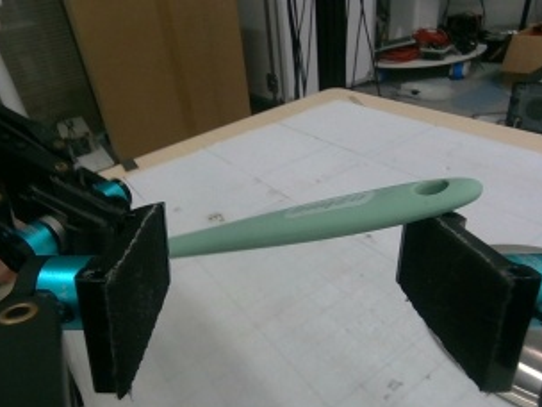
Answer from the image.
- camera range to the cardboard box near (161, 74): 175.3 cm
